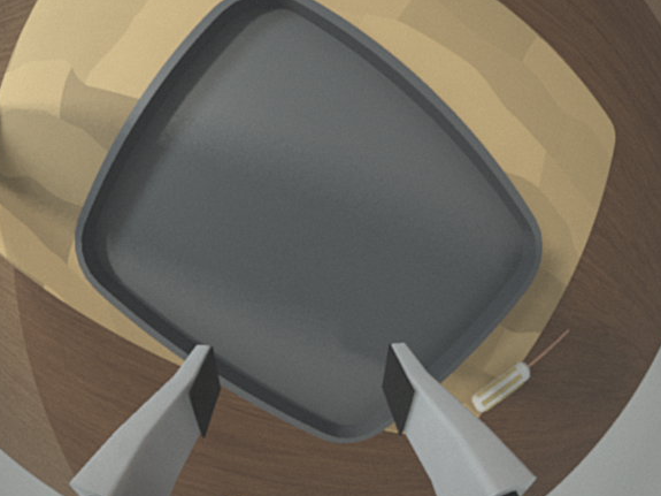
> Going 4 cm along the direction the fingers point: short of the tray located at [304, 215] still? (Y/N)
Y
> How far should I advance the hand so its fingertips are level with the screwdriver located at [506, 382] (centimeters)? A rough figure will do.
~6 cm
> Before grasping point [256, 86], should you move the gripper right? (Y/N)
N
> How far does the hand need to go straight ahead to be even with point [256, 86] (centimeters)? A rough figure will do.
~7 cm
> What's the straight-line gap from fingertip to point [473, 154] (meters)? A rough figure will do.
~0.15 m
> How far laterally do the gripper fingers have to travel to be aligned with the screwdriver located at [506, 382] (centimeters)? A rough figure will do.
17 cm to the right
